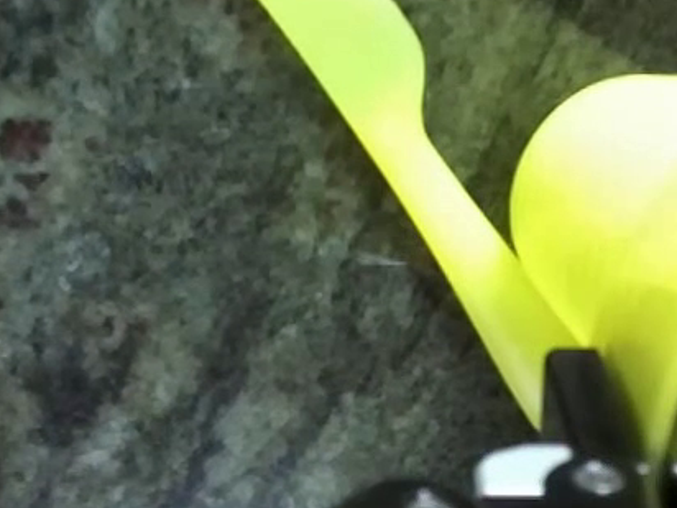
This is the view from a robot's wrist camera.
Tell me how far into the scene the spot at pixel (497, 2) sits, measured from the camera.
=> Around 263 mm.
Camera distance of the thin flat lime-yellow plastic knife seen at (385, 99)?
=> Somewhere near 259 mm.
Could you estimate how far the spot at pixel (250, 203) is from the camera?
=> 261 mm, roughly.
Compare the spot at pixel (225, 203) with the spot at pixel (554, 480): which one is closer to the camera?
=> The spot at pixel (554, 480) is closest.
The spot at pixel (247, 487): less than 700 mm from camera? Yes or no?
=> Yes.
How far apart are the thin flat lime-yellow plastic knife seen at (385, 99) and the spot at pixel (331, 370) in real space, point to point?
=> approx 64 mm
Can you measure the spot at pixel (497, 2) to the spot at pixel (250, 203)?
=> About 69 mm.
